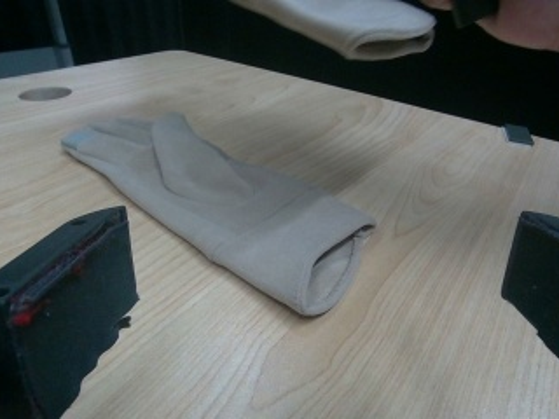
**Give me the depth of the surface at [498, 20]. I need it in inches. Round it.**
7in

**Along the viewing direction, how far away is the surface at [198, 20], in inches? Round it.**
28in

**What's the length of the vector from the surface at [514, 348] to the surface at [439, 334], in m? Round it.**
0.03m

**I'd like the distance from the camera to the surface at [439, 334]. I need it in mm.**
162mm

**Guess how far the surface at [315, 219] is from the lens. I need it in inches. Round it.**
9in

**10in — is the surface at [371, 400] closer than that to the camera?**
Yes

